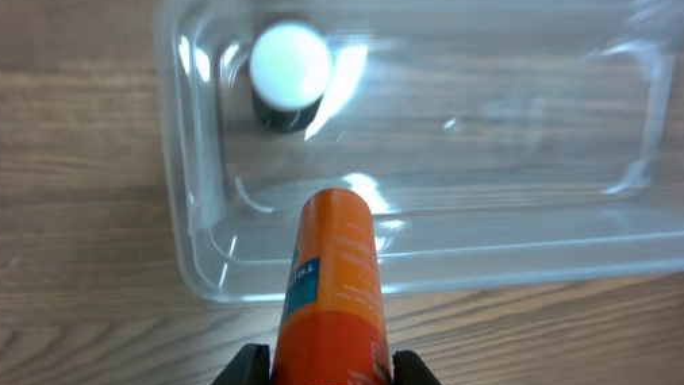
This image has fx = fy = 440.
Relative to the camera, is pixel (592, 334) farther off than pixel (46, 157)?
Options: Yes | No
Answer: Yes
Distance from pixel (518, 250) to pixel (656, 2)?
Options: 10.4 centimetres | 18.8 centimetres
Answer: 18.8 centimetres
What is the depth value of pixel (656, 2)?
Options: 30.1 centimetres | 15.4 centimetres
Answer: 30.1 centimetres
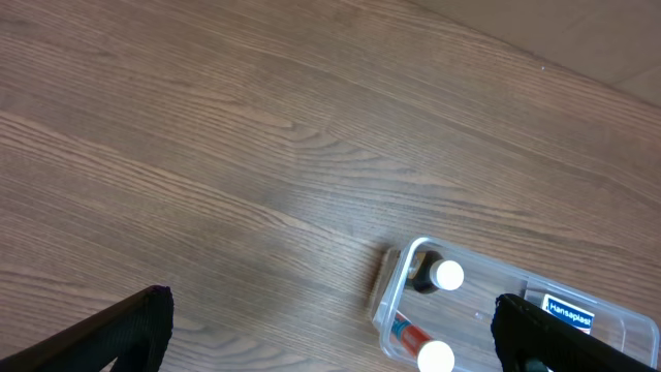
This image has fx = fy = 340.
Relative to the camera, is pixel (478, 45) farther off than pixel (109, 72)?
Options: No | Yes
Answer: Yes
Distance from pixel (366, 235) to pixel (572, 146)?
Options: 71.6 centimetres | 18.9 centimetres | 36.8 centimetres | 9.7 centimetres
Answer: 36.8 centimetres
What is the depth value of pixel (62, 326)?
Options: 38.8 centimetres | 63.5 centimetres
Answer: 38.8 centimetres
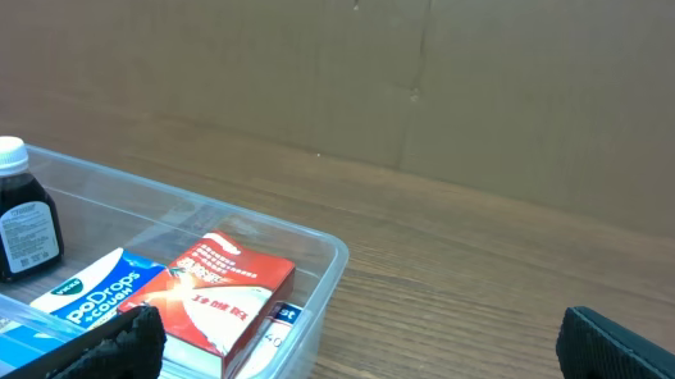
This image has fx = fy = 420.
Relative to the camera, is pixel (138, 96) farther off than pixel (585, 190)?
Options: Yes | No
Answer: Yes
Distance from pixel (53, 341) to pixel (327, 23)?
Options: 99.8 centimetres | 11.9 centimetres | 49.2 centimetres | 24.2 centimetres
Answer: 49.2 centimetres
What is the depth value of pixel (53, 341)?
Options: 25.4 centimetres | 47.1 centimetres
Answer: 25.4 centimetres
